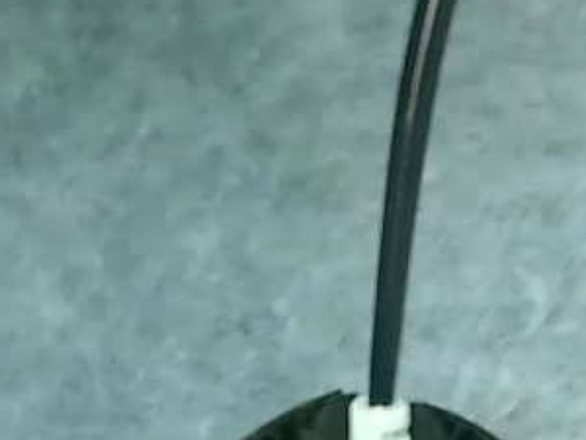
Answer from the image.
What distance separates the spot at pixel 57,423 from the camera?
1. 125 millimeters 2. 200 millimeters

2. 200 millimeters

Quick one: the spot at pixel 563,71 nearer the lens than the spot at pixel 125,192?
1. Yes 2. No

1. Yes

Please estimate how far the spot at pixel 125,192 lies from the spot at pixel 481,176.
1. 37 millimeters 2. 72 millimeters

2. 72 millimeters

Can you tell how far the spot at pixel 51,63 is from the camera?
1. 118 millimeters 2. 185 millimeters 3. 456 millimeters 4. 290 millimeters

2. 185 millimeters

Kindly provide the distance between the spot at pixel 57,423 and the spot at pixel 227,315.
1. 71 millimeters 2. 46 millimeters

2. 46 millimeters

please estimate depth for the spot at pixel 221,263
1. 125 millimeters 2. 85 millimeters 3. 183 millimeters

3. 183 millimeters

